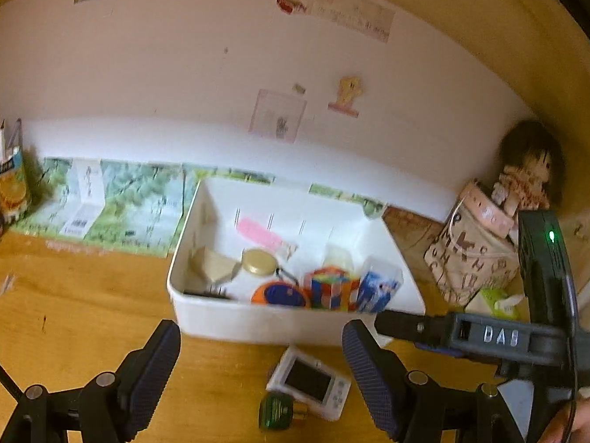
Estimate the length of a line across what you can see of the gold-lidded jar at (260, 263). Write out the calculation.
Physical size ≈ 5.5 cm
Edge pixels: (242, 254), (275, 271)
Size in the image = √((275 - 242)² + (271 - 254)²) = 37 px
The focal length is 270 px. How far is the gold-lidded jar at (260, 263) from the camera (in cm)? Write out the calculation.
Distance = focal length × physical size / size in the image = 270 × 5.5 / 37 = 40.1 cm
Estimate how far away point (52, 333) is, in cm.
25.4
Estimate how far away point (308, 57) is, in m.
0.294
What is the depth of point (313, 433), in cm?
24.4
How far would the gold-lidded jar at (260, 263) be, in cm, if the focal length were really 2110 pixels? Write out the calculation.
Distance = focal length × physical size / size in the image = 2110 × 5.5 / 37 = 313.6 cm
